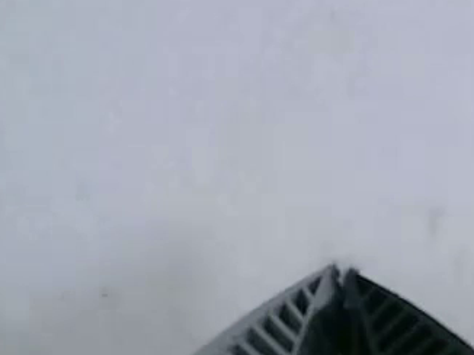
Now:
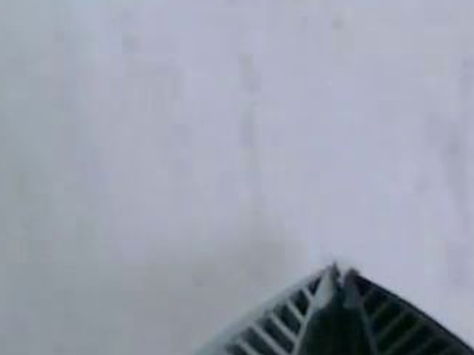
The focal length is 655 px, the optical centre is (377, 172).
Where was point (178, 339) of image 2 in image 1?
out of view
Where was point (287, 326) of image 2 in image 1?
on the gripper
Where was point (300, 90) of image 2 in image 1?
out of view
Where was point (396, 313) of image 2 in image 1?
on the gripper
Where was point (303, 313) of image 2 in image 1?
on the gripper
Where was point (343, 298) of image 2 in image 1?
on the gripper
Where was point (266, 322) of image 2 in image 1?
on the gripper
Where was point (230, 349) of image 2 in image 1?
on the gripper
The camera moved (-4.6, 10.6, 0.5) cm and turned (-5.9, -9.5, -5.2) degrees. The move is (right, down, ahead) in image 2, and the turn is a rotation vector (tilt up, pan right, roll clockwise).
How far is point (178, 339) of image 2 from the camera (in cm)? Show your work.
In image 1: out of view, so can't triangulate
Depth ≈ 14.4 cm
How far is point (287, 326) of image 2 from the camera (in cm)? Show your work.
In image 1: it moves with the camera, so can't triangulate
Depth ≈ 11.1 cm
